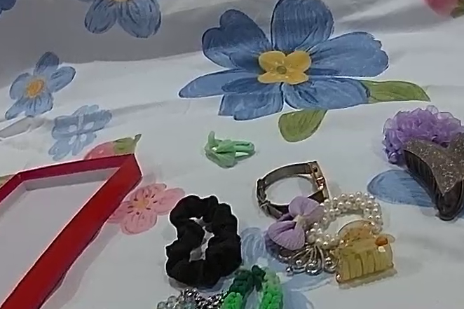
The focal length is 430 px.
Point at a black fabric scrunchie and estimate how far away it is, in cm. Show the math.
Location: (195, 215)
Edge pixels: (172, 241), (240, 241)
Apparent span = 240 - 172 = 68 px
True span ≈ 5.4 cm
Distance = focal length * true span / apparent span = 430 * 5.4 / 68 = 34.1 cm
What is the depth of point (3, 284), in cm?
35.2
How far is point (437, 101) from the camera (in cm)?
47.7
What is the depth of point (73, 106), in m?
0.627
